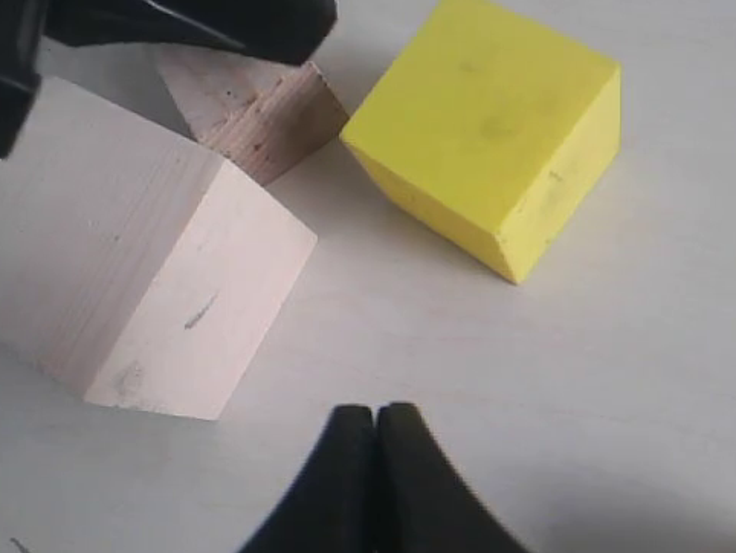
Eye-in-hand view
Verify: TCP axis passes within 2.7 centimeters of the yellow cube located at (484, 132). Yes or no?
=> No.
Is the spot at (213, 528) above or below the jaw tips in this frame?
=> The spot at (213, 528) appears below the jaw tips in the frame.
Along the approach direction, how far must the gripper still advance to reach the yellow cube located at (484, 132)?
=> The yellow cube located at (484, 132) is 4.5 inches ahead.
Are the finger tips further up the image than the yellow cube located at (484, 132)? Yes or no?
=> No.
